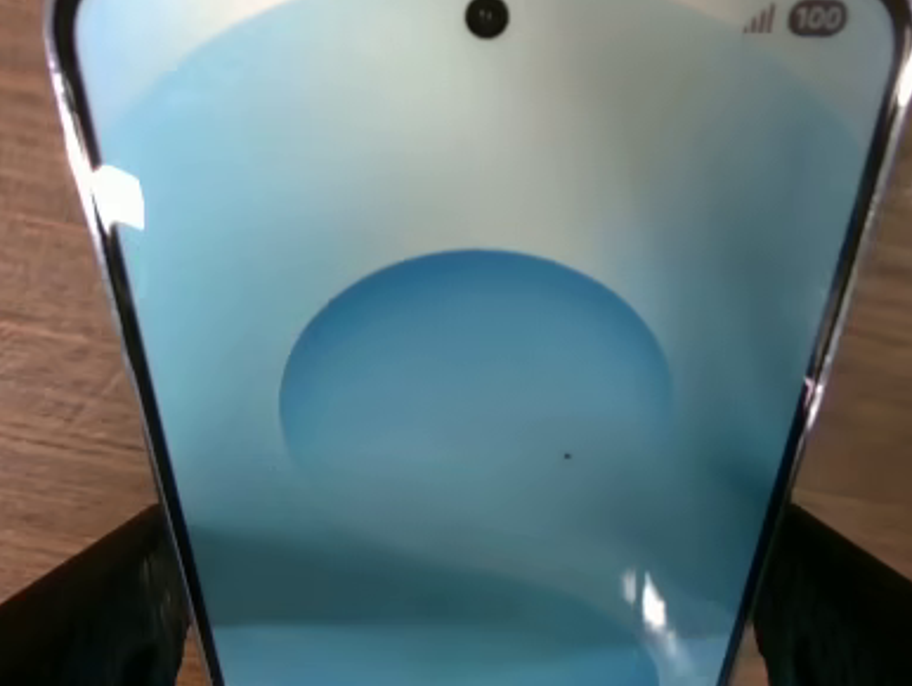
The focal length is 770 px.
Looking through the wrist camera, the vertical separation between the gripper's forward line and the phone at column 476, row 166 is 2.0 inches up.
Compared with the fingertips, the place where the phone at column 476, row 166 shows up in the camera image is higher.
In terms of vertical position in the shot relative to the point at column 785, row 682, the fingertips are further up.
